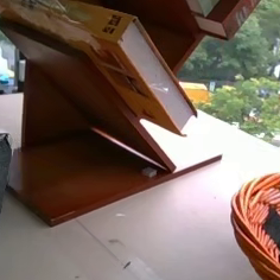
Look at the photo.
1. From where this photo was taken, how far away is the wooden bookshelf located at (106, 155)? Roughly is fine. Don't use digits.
Six hundred seven millimetres
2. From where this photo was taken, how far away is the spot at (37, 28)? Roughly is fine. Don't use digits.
Four hundred sixty-eight millimetres
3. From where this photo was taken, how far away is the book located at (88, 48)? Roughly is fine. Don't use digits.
Four hundred twelve millimetres
